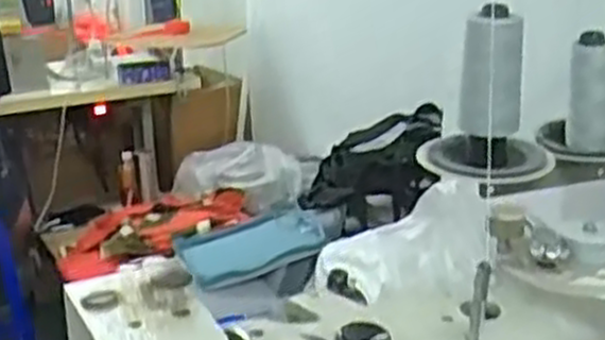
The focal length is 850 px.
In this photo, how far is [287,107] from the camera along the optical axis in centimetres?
280.9

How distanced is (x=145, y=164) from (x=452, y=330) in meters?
2.46

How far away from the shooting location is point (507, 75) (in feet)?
2.45

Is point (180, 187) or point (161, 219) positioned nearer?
point (161, 219)

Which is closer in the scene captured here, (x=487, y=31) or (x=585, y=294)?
(x=585, y=294)

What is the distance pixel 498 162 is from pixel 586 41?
147 mm

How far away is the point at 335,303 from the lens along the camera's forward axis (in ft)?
1.28

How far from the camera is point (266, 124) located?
2930mm

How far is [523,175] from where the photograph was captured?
0.78 metres

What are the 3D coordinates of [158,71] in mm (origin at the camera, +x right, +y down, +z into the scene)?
(-487, -333, 2896)

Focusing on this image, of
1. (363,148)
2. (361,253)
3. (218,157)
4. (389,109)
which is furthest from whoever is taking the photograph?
(218,157)

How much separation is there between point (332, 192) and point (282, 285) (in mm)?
323

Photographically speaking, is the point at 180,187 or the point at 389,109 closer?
the point at 389,109

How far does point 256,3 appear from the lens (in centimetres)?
292.7

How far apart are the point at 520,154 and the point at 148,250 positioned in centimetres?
144.5

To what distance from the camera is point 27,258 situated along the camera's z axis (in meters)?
2.69

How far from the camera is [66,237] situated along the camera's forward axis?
2.51 meters

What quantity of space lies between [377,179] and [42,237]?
3.576 ft

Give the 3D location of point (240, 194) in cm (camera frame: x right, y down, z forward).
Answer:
(-17.2, 6.9, 236.5)

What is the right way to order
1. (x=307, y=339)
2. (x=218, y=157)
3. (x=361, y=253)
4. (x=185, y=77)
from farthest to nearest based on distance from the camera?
(x=185, y=77)
(x=218, y=157)
(x=361, y=253)
(x=307, y=339)

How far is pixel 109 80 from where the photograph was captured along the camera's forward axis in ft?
9.53

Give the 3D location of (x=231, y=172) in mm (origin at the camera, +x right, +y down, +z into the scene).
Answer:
(-207, 8, 2498)

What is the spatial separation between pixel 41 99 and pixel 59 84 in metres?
0.12
